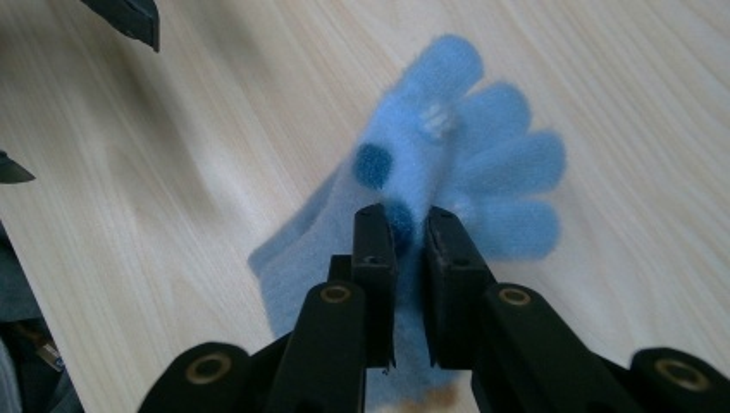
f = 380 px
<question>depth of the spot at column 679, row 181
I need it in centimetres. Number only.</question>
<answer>17.8</answer>
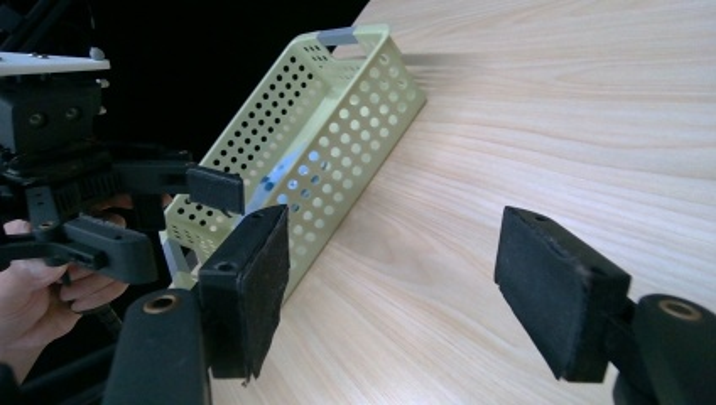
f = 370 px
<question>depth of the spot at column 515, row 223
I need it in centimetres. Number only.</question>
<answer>8.9</answer>
